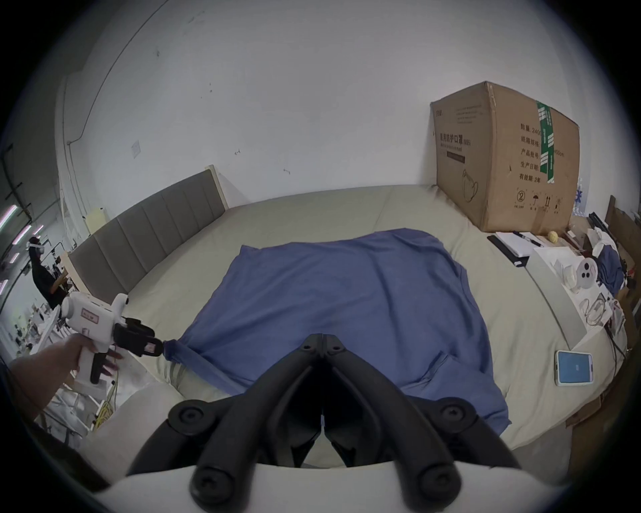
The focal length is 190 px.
Prompt: i need the depth for pixel (208, 345)
1) 13.1 inches 2) 7.7 inches
Response: 1

Prompt: Tell me how far into the scene pixel (296, 237) sits, measured from the camera.
1) 56.2 inches 2) 12.3 inches 3) 26.3 inches 4) 5.7 inches
Response: 3

Prompt: distance pixel (315, 113) and pixel (345, 291)
1) 40.5 inches 2) 71.5 inches
Response: 1

Prompt: Quick one: pixel (318, 112) nearer the lens than pixel (350, 368)?
1) No 2) Yes
Response: 1

Prompt: ok so pixel (345, 291) and pixel (315, 113), which one is further away from the camera in this shot
1) pixel (345, 291) 2) pixel (315, 113)
Response: 2

Prompt: Pixel (350, 368) to pixel (386, 195), how far?
1) 10.6 inches 2) 19.9 inches 3) 37.3 inches
Response: 3

